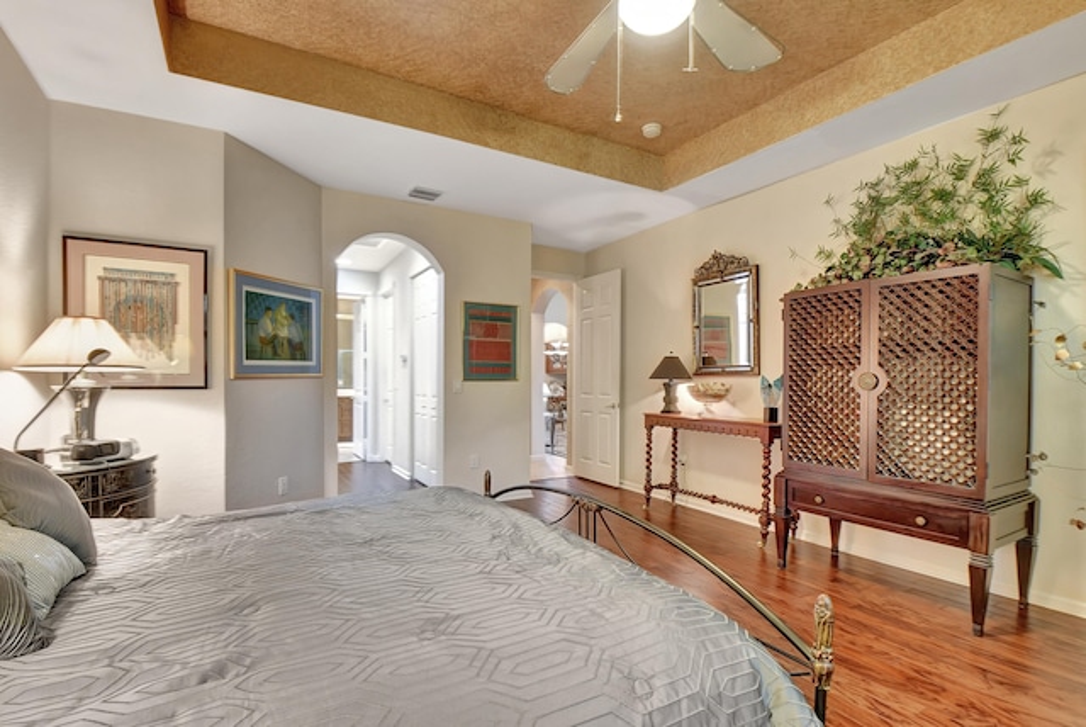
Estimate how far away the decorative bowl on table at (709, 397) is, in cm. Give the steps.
Edge pixels: (686, 388), (731, 388)
True size ≈ 37.5 cm
Size in the image = 731 - 686 = 45 px
Focal length ≈ 510 px
Depth = focal length * true size / size in the image = 510 * 37.5 / 45 = 425.0 cm
